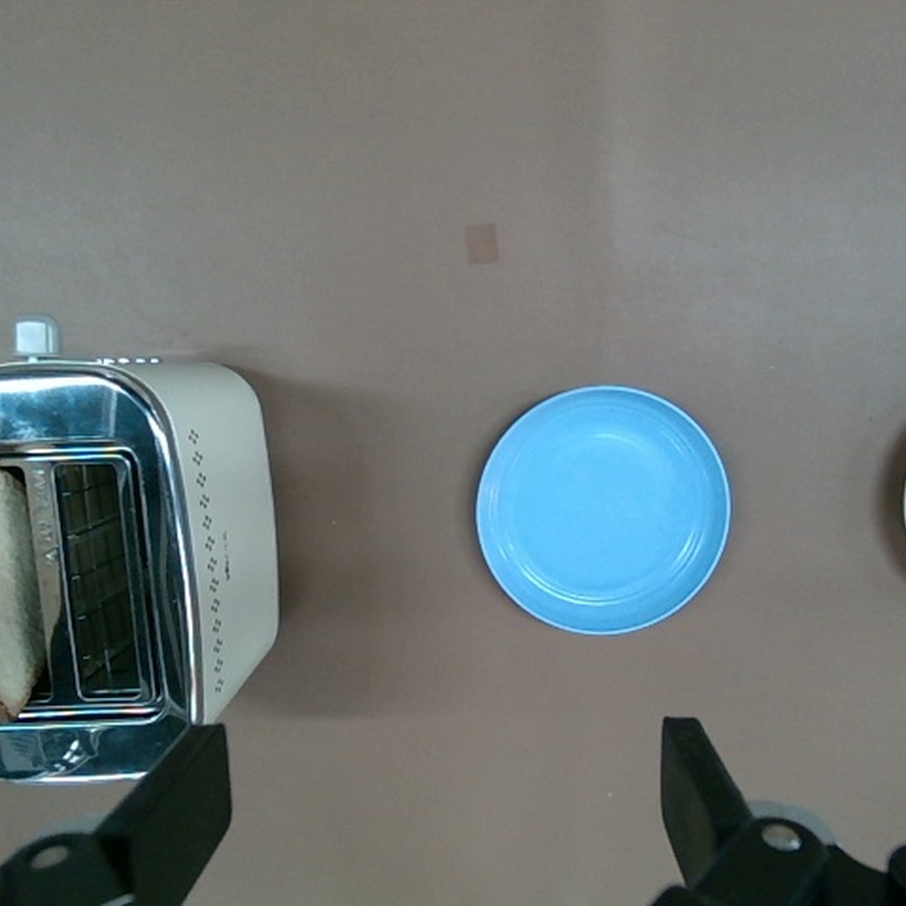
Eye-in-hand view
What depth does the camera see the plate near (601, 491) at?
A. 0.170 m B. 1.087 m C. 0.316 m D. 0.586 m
D.

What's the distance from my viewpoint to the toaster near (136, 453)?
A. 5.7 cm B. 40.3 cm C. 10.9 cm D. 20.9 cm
B.

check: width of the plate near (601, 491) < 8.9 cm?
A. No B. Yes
A.

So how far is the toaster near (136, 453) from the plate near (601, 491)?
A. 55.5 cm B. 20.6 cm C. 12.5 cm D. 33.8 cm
D.

